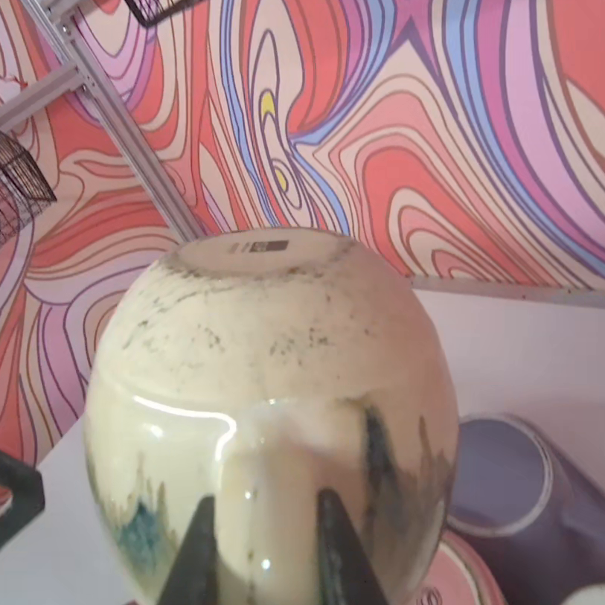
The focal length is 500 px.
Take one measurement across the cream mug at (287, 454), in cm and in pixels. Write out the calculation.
Real size ≈ 8.4 cm
Edge pixels: (90, 477), (457, 436)
Apparent size = √((457 - 90)² + (477 - 436)²) = 369 px
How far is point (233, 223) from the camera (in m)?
0.834
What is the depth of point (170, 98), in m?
0.735
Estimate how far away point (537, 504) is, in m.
0.267
